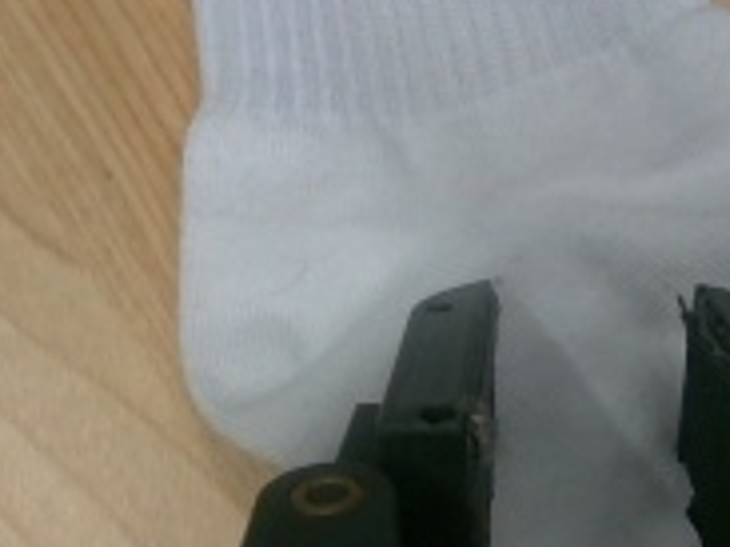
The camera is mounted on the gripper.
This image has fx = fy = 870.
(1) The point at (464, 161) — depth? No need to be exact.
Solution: Estimated at 12 centimetres.
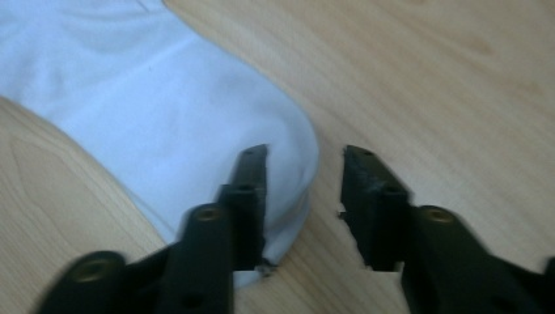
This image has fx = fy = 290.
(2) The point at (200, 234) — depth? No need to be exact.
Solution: Estimated at 6 centimetres.
